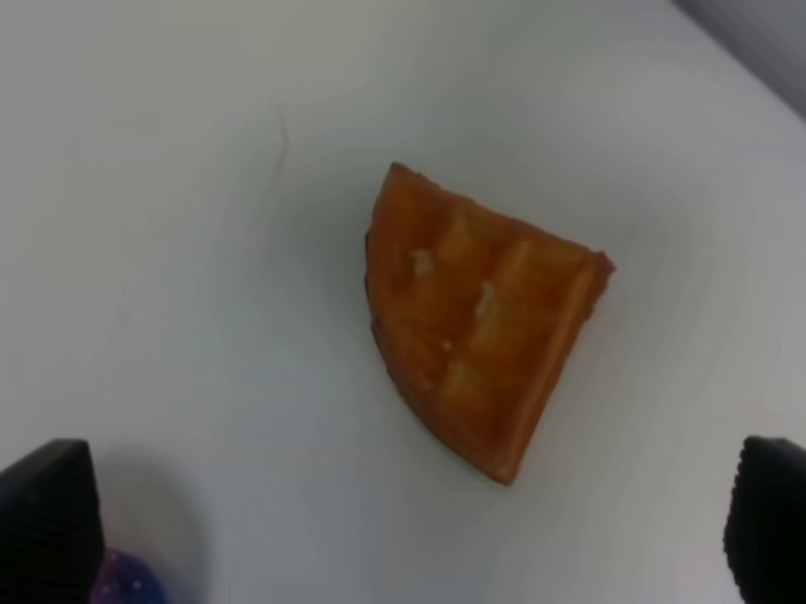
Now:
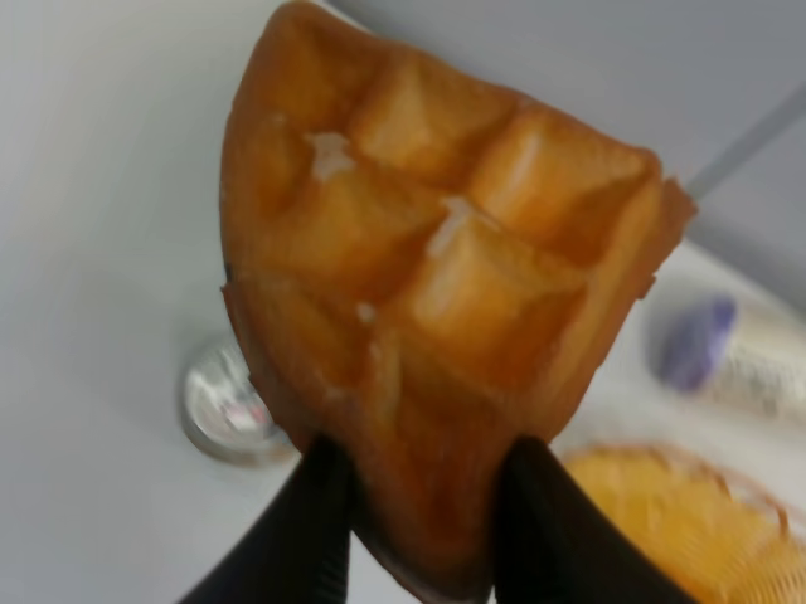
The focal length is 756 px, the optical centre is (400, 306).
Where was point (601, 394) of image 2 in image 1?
out of view
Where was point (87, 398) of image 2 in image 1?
out of view
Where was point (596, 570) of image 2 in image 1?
on the gripper
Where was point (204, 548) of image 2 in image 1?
out of view
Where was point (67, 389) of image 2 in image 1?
out of view
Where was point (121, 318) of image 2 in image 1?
out of view
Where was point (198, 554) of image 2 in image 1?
out of view
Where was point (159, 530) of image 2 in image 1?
out of view
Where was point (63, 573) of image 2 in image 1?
out of view
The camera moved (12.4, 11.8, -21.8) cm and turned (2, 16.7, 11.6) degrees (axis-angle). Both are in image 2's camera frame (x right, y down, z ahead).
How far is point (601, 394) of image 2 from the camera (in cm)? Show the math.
In image 1: out of view, so can't triangulate
Depth ≈ 43.8 cm
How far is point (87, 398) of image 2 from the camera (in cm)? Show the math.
In image 1: out of view, so can't triangulate
Depth ≈ 41.8 cm
